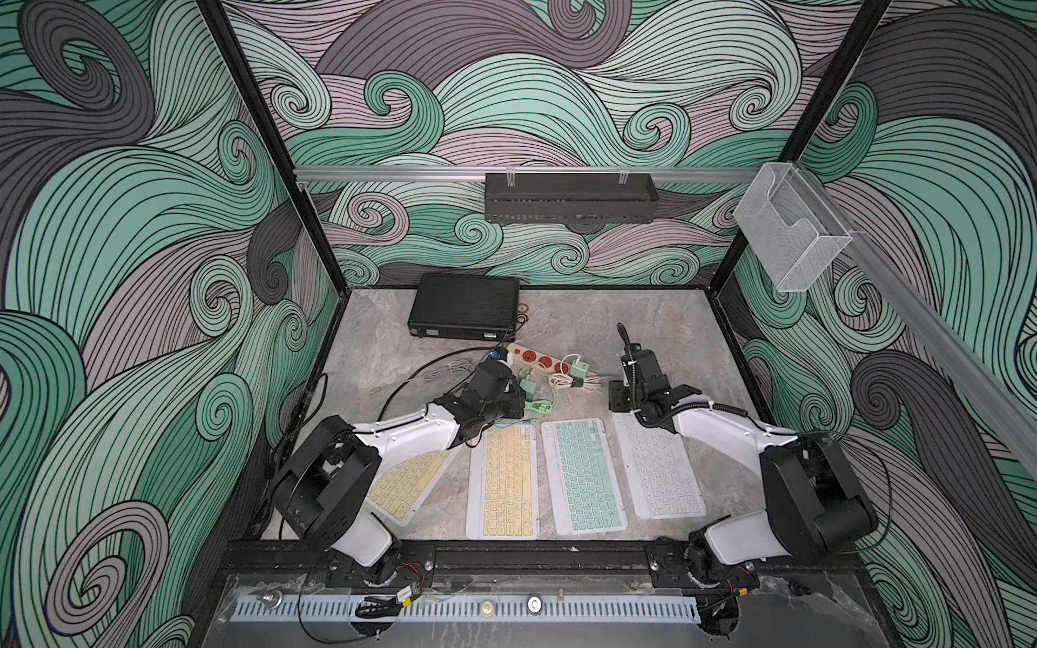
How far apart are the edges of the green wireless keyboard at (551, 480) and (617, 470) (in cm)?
14.8
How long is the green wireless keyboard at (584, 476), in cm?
24.3
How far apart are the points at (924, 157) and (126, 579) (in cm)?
140.3
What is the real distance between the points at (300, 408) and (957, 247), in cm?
134.2
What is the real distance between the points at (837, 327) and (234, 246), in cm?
125.4
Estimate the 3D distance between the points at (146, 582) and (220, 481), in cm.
18.1
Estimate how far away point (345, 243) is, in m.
1.163
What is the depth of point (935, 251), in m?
0.632
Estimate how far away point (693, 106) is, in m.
0.871
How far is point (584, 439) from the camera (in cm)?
91.6
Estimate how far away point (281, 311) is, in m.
0.963
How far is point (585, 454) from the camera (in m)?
0.894
